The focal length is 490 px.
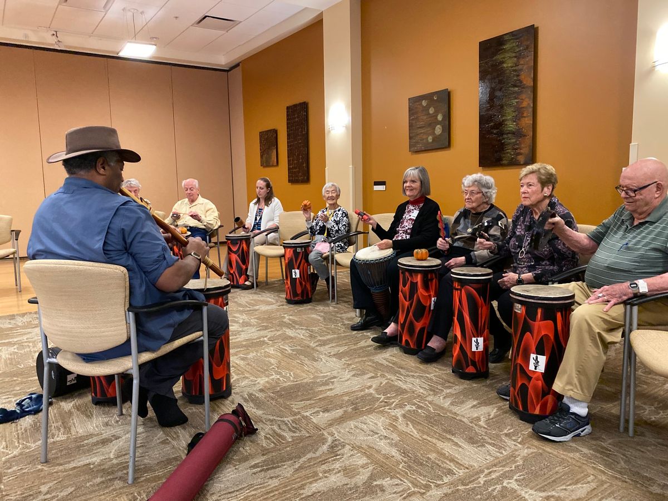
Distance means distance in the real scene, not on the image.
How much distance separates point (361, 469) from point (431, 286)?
1538 millimetres

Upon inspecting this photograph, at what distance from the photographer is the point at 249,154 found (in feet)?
31.4

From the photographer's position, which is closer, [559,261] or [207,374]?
[207,374]

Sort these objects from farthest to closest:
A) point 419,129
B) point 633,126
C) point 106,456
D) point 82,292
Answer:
point 419,129, point 633,126, point 106,456, point 82,292

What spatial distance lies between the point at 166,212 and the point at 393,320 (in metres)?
7.11

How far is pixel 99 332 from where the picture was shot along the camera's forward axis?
6.18 ft

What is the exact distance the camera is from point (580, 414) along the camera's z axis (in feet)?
7.22

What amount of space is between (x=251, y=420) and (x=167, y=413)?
412 mm

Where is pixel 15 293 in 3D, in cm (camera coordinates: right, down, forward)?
(-373, 50, 573)

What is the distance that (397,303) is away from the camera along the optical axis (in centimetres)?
386

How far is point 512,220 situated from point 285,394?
1.76 m

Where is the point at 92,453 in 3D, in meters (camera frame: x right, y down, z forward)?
(-1.07, 0.90, 2.17)

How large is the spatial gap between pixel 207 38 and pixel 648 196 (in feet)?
26.4

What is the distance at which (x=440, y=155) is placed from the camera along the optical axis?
17.7 ft

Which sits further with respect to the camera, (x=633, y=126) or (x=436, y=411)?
(x=633, y=126)

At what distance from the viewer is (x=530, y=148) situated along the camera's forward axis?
4410mm

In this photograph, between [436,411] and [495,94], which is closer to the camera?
[436,411]

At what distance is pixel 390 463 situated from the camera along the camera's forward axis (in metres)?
2.03

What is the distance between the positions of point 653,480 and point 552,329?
682 mm

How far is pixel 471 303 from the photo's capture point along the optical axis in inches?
112

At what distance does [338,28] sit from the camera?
6445 millimetres

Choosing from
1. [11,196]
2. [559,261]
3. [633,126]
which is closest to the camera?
[559,261]

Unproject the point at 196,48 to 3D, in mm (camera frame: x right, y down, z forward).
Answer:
(-2578, -3787, 9180)
